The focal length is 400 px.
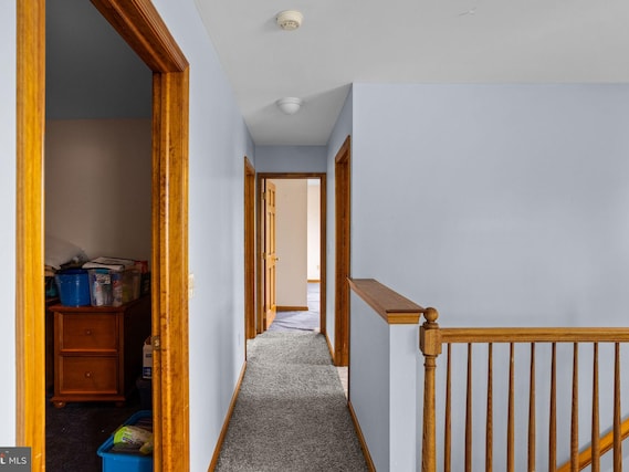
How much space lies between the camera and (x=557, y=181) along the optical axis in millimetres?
2934

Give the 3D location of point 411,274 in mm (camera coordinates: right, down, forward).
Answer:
(698, 278, 2900)

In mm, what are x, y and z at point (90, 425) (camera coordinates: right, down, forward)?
(-1494, 1258, 2651)

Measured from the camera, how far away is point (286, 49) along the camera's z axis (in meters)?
2.31

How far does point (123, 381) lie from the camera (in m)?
2.85

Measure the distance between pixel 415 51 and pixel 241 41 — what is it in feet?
3.29

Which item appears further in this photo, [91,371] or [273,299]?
[273,299]

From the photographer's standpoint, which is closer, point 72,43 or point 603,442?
point 72,43

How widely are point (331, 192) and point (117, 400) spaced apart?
275 centimetres

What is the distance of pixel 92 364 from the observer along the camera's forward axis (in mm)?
2845

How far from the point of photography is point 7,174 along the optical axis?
676mm

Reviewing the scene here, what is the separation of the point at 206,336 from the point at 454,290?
178cm

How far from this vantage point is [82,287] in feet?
9.34

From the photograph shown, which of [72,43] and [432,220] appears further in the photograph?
[432,220]

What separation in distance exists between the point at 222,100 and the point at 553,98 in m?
2.35

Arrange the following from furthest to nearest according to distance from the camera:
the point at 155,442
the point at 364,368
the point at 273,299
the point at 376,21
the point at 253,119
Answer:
the point at 273,299 → the point at 253,119 → the point at 364,368 → the point at 376,21 → the point at 155,442

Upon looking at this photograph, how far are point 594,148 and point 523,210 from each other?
0.68m

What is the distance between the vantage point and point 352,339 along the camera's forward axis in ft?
9.95

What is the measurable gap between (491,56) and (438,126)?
0.57 meters

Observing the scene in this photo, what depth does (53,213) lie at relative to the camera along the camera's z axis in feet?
10.9

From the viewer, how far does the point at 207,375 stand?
2118 millimetres

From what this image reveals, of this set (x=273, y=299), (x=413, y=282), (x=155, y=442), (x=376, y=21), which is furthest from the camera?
(x=273, y=299)

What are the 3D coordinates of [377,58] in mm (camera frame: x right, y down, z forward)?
(382, -1080, 2446)
